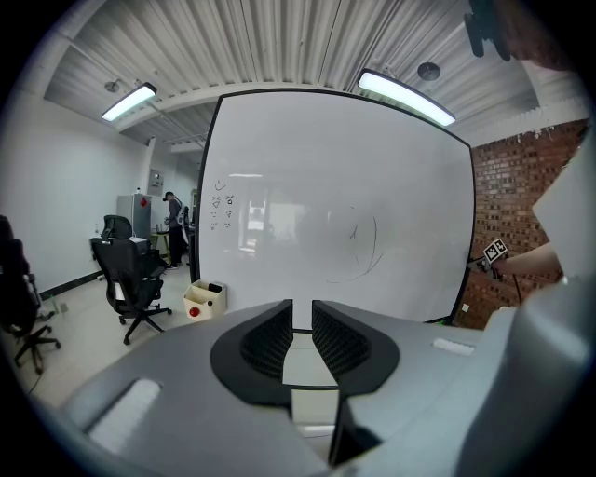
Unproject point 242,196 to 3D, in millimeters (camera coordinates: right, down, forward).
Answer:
(-176, -115, 402)

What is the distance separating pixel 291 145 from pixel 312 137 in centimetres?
7.2

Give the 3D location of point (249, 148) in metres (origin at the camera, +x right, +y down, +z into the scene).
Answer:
(-0.161, -0.268, 0.388)

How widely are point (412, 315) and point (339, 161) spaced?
64.1 centimetres

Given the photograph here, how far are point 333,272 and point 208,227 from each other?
0.428 meters

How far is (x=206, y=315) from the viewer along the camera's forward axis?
33.5 cm

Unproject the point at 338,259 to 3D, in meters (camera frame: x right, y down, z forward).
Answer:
(0.116, 0.078, 0.418)

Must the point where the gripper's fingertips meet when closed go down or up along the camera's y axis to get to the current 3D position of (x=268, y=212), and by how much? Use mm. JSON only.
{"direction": "up", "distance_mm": 116}

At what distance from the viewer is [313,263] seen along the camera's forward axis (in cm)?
42.0

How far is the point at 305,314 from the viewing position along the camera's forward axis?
1.429 feet

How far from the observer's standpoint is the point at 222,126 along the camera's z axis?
0.379 meters

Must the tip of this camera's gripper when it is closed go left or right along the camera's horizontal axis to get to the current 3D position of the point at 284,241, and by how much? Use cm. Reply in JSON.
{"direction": "left", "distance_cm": 5.6}

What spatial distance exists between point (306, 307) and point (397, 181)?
51.2 cm

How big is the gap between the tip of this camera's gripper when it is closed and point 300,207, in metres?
0.323

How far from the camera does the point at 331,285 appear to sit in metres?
0.426

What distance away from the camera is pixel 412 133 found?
0.373 metres

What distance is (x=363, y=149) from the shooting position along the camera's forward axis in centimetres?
38.5

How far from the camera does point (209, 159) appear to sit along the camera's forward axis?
0.391 meters

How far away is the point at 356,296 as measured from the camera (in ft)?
1.405

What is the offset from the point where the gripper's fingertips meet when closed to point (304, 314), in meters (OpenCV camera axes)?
(0.007, 0.217, 0.326)

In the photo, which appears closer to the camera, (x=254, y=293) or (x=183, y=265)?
(x=254, y=293)

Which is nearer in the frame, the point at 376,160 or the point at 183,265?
the point at 376,160

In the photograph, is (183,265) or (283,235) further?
(183,265)

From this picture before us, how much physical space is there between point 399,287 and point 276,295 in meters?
0.433

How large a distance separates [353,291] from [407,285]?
0.215m
